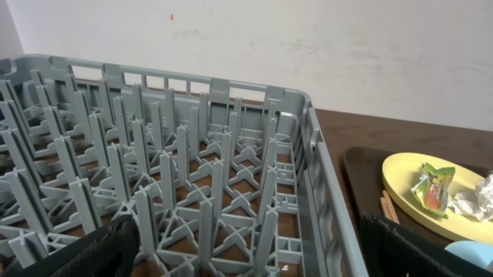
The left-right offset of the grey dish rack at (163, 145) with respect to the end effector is 13.1 centimetres left.
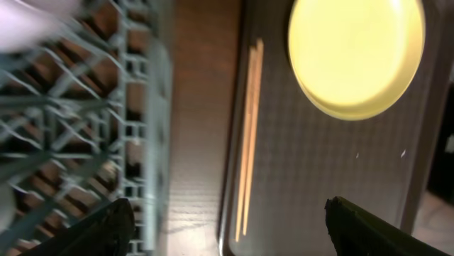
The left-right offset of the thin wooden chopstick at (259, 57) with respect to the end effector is 3.6 centimetres right.
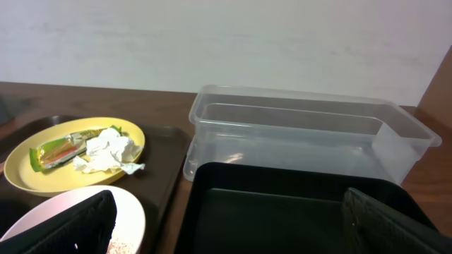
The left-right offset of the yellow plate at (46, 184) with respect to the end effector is 24.0 centimetres left.
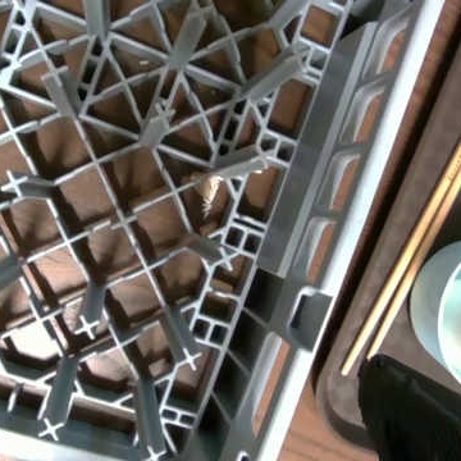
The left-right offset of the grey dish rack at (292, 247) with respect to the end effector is 7.4 centimetres right.
